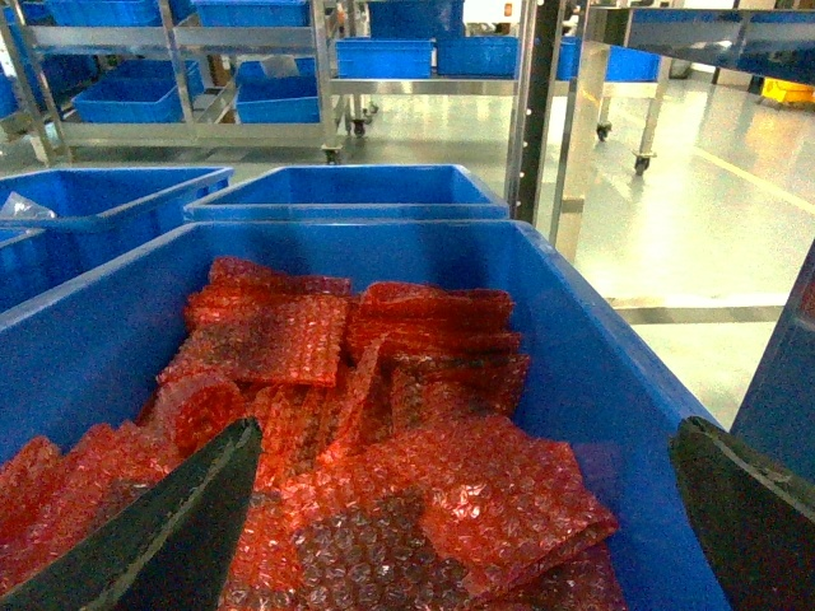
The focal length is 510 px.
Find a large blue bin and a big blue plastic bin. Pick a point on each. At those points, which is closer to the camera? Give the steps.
Large blue bin: pixel (307, 191), depth ~ 96.6 cm
Big blue plastic bin: pixel (117, 209), depth ~ 58.5 cm
Comparison: 58.5 < 96.6
Answer: big blue plastic bin
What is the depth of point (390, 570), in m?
0.217
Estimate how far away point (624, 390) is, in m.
0.243
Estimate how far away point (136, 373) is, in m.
0.386
